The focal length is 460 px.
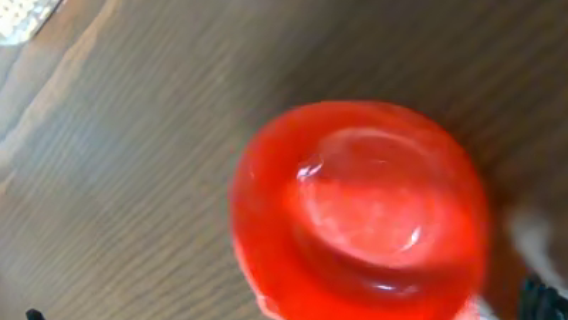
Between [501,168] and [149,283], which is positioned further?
[149,283]

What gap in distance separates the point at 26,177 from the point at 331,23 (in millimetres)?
203

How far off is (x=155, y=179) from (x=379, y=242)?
0.352 ft

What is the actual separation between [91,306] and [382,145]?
183 mm

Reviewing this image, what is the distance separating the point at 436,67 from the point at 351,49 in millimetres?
26

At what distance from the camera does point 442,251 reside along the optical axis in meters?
0.117

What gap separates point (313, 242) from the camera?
130 mm

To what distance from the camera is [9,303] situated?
0.920 feet

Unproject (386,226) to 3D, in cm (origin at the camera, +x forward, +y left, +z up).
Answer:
(12.3, -2.7, -1.8)

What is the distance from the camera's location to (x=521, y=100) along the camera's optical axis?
11.5cm

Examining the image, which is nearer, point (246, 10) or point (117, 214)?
point (246, 10)

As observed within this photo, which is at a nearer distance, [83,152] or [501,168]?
[501,168]

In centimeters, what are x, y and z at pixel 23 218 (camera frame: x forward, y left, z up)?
(26.2, 15.2, -3.4)

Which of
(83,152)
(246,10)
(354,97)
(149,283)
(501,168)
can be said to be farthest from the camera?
(83,152)

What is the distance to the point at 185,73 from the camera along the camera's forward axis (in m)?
0.180

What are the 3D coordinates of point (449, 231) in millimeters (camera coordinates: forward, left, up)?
(116, -42, -18)

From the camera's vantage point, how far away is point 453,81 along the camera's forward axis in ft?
0.407

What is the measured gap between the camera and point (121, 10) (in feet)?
0.653

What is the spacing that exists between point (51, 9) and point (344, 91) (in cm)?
16.2

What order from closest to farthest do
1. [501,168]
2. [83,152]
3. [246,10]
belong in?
1. [501,168]
2. [246,10]
3. [83,152]

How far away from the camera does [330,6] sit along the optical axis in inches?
5.65

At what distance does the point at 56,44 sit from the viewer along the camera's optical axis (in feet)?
0.753
